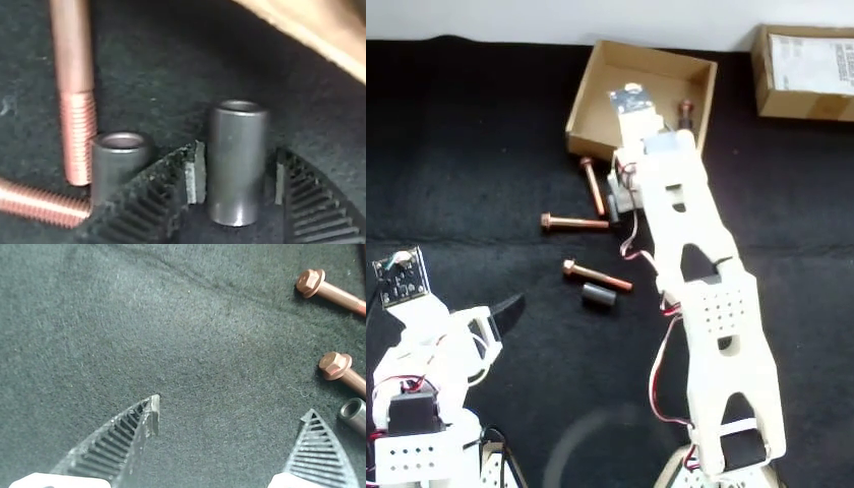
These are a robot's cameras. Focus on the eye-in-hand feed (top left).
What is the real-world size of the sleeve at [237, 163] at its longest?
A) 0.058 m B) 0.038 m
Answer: B)
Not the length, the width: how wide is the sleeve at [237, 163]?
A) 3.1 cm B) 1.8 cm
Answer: B)
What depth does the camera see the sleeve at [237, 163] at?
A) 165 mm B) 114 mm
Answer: B)
